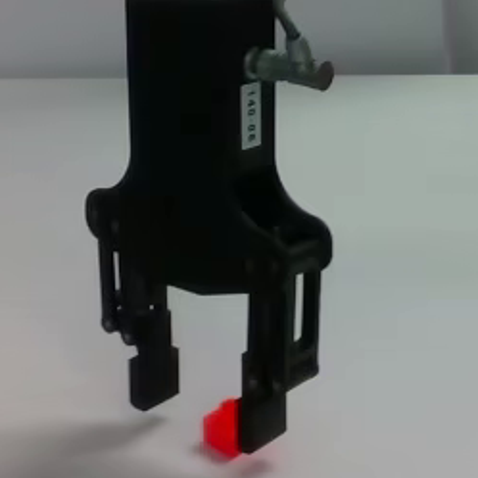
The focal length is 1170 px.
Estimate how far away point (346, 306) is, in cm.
48.3
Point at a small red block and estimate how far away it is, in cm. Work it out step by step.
Position in the image: (223, 427)
Endpoints: (220, 404), (222, 458)
Size in the image = sqrt((222 - 220)^2 + (458 - 404)^2) = 54 px
Real size: about 1.8 cm
Distance = focal length * real size / size in the image = 1170 * 1.8 / 54 = 39.0 cm
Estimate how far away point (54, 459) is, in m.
0.397
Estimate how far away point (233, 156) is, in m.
0.330
